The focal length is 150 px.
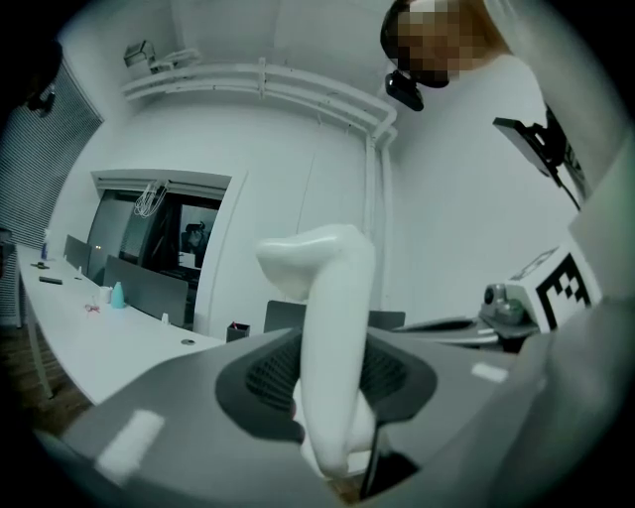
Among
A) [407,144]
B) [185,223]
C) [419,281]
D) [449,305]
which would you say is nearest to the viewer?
[449,305]

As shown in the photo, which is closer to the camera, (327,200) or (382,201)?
(327,200)

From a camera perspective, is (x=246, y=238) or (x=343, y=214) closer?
(x=246, y=238)

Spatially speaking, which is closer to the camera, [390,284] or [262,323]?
[262,323]

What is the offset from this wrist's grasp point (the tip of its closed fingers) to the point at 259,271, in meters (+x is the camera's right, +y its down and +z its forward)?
(-0.383, 0.061, 0.775)

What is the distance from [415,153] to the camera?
1.168m

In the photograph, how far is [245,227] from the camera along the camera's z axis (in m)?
0.907

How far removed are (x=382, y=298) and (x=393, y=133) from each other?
1.695 metres

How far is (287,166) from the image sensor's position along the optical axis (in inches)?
42.74

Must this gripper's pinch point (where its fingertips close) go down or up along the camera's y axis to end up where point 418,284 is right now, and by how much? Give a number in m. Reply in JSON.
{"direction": "down", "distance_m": 0.168}

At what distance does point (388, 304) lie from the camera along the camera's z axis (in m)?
1.015

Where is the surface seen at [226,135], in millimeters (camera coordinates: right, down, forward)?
(-813, -1027, 979)

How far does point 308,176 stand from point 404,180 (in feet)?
3.085

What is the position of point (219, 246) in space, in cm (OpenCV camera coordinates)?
(-61.5, -4.0, 81.9)

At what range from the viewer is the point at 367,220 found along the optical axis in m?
1.120

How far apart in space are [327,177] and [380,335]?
129.0cm

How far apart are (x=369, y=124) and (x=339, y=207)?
1.100 m

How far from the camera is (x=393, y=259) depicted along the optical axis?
3.610 ft

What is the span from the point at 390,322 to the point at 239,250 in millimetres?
995

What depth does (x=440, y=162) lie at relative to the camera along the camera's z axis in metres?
0.898

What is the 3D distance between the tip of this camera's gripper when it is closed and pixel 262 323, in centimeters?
88.3

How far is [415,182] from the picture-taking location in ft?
3.720

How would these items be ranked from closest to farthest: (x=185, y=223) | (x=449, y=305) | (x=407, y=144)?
(x=449, y=305) → (x=185, y=223) → (x=407, y=144)

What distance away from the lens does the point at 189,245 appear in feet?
3.550

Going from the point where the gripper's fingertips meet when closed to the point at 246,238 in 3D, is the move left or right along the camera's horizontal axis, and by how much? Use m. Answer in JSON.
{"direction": "left", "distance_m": 0.477}

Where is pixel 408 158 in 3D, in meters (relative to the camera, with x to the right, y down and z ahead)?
(0.904, -0.974, 1.254)

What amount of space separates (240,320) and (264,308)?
166 mm
